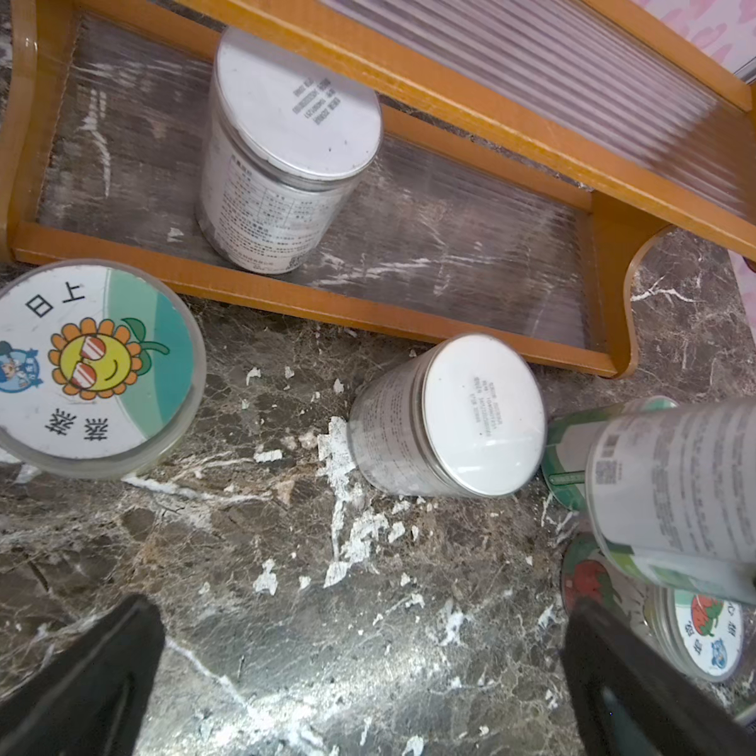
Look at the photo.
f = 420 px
> In this image, is the green-lidded jar at (576, 429) less than 40 cm from the tips of the fingers? Return a boolean.
True
> find the forward offset of the sunflower-lidded jar at (85, 353) from the fingertips along the approach axis
Give it in centimetres.
9.2
> by how far is the sunflower-lidded jar at (85, 353) above or below the gripper axis in the wrist cam image
Give it in centimetres.
2.0 up
> Describe the move, relative to the hand, that would put the fingertips at the white-lidded jar at (295, 119). Give it in centimetres.
3.0 to the left, 9.9 up and 16.4 forward
